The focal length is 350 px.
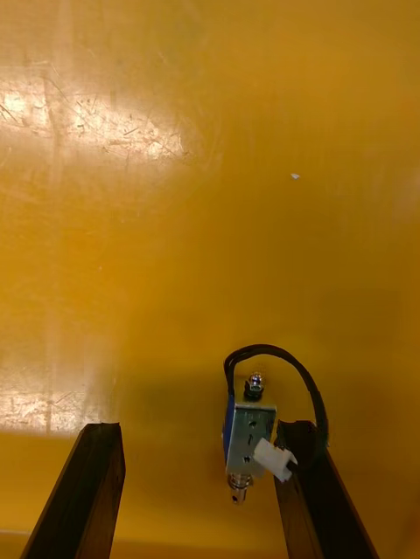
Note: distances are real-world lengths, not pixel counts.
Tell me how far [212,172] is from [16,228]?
0.06m

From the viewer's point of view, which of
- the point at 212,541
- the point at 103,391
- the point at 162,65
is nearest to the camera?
the point at 162,65

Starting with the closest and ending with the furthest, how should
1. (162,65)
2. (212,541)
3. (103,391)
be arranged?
(162,65), (103,391), (212,541)

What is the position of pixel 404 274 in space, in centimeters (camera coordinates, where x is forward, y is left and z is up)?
(11.1, -6.6, -0.1)

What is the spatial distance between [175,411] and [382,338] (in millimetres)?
77

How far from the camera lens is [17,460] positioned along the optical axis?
12.9cm

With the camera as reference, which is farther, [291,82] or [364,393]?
[364,393]

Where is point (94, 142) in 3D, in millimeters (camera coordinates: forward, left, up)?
(97, 30, 36)

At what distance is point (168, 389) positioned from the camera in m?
0.12

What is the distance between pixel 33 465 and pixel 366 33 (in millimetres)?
180

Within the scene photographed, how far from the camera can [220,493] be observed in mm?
136

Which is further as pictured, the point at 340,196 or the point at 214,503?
the point at 214,503

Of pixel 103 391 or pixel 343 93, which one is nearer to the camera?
pixel 343 93

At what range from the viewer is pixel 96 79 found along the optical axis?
3.63 inches

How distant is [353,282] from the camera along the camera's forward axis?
11.1cm

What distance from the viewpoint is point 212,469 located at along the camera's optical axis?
0.13m

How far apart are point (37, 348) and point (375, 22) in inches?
5.48

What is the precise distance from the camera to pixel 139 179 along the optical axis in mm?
100

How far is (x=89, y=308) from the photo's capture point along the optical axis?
0.11 metres

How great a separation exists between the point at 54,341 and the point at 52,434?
39 millimetres

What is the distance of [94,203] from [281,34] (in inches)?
2.72

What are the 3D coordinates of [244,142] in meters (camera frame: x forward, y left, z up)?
(0.098, -0.012, 0.037)

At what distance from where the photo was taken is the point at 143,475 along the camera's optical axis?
0.13 metres
